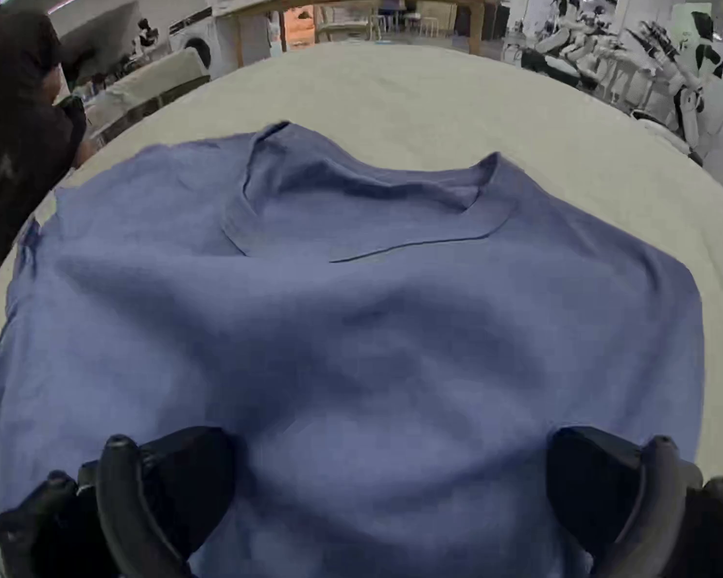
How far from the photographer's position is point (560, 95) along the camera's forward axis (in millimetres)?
341

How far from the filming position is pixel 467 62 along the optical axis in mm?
429

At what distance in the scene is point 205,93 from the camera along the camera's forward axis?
1.324 feet

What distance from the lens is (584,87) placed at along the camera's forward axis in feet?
7.571

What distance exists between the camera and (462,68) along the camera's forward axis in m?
0.384

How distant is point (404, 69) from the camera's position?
355 mm

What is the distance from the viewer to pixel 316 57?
466 millimetres
